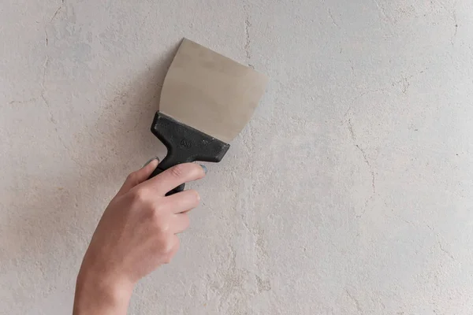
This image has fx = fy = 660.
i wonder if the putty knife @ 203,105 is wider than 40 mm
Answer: yes
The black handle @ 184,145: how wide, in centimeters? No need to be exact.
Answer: I'd put it at 8 cm.
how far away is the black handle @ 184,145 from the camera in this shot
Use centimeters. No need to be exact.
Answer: Approximately 70 cm.
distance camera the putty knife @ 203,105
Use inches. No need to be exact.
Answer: The depth is 28 in.
